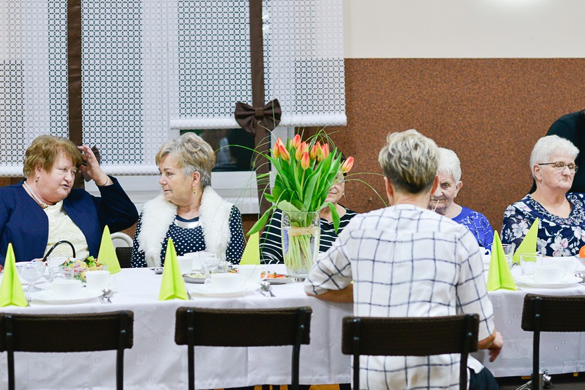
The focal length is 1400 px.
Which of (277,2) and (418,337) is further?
(277,2)

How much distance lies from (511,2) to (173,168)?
3070 mm

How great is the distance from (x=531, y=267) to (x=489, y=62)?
12.5 feet

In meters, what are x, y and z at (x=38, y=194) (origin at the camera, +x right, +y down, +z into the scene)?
(-1.16, 0.00, 6.41)

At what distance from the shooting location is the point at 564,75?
8.60 meters

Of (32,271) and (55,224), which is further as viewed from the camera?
(55,224)

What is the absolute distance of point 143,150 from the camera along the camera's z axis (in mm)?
7984

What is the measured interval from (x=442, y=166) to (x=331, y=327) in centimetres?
190

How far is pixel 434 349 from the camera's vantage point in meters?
3.54

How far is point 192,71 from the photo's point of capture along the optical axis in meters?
8.00

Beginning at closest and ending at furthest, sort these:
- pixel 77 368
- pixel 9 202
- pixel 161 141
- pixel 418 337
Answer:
pixel 418 337, pixel 77 368, pixel 9 202, pixel 161 141

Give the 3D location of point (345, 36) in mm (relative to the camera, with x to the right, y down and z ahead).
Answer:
(313, -939, 8281)

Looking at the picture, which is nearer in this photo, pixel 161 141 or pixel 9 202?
pixel 9 202

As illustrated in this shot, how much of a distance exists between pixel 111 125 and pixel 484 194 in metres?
2.32

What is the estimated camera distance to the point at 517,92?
8.54 m

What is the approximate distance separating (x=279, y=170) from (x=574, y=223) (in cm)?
204

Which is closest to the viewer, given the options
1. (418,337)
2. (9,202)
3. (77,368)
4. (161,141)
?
(418,337)

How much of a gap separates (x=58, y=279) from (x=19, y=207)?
1.82m

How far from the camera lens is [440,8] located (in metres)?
8.38

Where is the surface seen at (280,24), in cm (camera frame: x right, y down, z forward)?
(-7, -98, 803)

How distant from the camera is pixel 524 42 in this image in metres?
8.55

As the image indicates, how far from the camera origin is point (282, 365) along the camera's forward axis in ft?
14.4

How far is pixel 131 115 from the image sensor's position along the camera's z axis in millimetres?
7968
